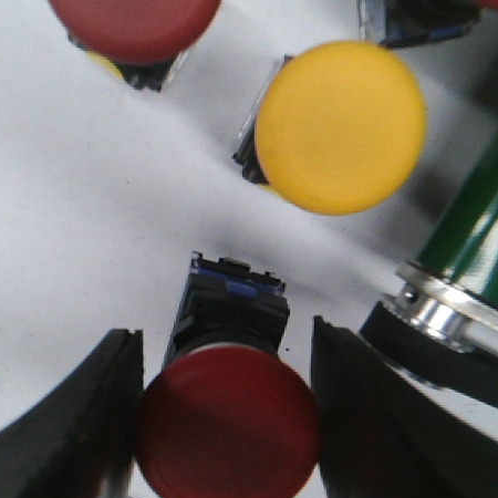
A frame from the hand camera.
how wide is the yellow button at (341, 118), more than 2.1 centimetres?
Yes
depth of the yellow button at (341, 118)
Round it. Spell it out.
Twelve centimetres
